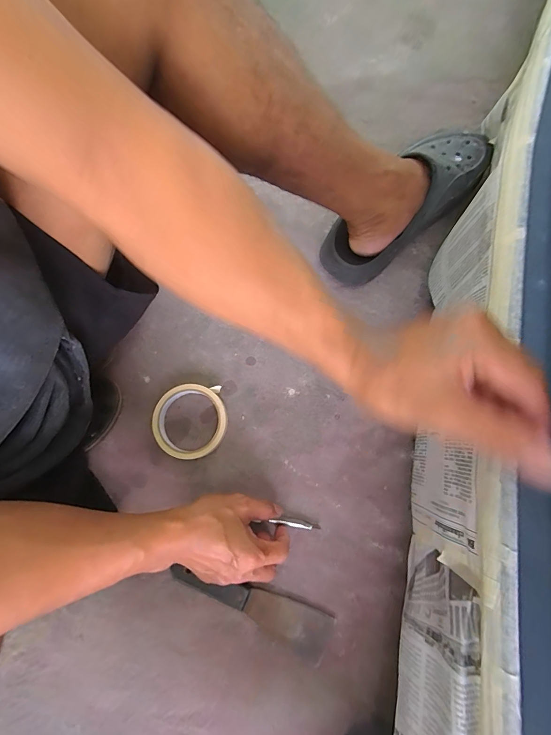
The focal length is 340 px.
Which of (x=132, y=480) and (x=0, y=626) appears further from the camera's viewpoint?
(x=132, y=480)

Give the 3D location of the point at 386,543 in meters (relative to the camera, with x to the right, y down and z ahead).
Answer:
(0.134, 0.213, 0.417)

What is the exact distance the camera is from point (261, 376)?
469 millimetres

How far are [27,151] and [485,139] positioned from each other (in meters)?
0.535

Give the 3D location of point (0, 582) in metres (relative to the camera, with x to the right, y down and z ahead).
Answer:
(-0.188, 0.147, 0.235)

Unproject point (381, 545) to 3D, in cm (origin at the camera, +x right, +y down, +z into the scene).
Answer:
(12.8, 21.5, 41.6)

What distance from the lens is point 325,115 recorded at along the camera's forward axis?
0.339 m

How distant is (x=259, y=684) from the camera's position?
379 millimetres

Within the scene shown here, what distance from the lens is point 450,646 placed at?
26.3 cm

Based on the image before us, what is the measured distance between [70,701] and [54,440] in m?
0.298

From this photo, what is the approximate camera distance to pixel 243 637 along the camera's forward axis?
1.290 feet

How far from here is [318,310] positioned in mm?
227

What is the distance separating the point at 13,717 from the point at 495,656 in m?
0.503

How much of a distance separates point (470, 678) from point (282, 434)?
0.909 ft

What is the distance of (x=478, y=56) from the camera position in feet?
1.896

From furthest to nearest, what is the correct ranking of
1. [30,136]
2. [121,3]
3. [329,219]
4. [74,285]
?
[329,219] > [74,285] > [121,3] > [30,136]

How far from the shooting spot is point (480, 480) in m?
0.257

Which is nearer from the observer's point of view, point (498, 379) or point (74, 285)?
point (498, 379)

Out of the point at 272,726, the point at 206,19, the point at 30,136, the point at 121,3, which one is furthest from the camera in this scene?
the point at 272,726

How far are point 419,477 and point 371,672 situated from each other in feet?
0.745

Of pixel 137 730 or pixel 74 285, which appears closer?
pixel 74 285

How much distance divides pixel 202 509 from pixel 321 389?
0.210 metres

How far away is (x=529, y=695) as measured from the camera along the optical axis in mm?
209
